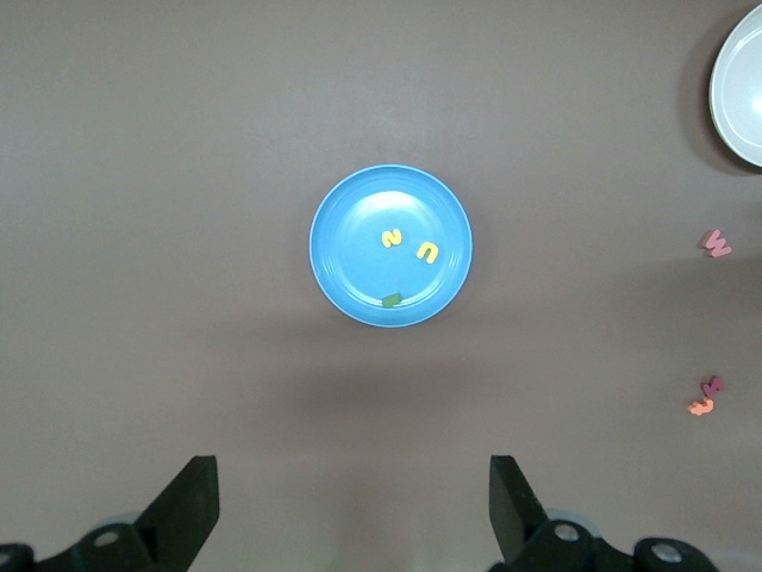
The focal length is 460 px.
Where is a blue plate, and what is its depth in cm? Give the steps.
Pixel: (358, 255)
Edge pixels: (308, 246), (473, 246)
Apparent span = 473 − 308 = 165 px
Actual span ≈ 19.9 cm
Distance from the camera = focal length × actual span ÷ apparent span = 460 × 19.9 ÷ 165 = 55.5 cm
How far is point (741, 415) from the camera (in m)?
0.632
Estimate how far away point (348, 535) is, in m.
0.657
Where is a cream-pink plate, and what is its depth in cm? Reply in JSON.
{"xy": [741, 84], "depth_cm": 54.9}
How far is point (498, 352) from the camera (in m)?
0.611
